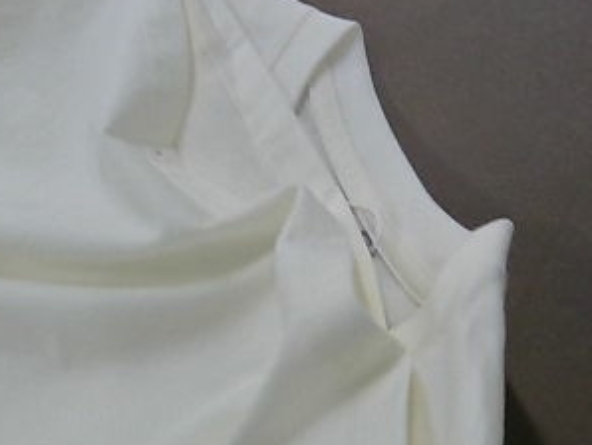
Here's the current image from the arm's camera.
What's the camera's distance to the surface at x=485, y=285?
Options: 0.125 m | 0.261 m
0.261 m

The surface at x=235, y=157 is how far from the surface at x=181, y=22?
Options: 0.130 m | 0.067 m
0.067 m

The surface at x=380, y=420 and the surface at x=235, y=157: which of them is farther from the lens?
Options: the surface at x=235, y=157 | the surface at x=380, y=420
the surface at x=235, y=157

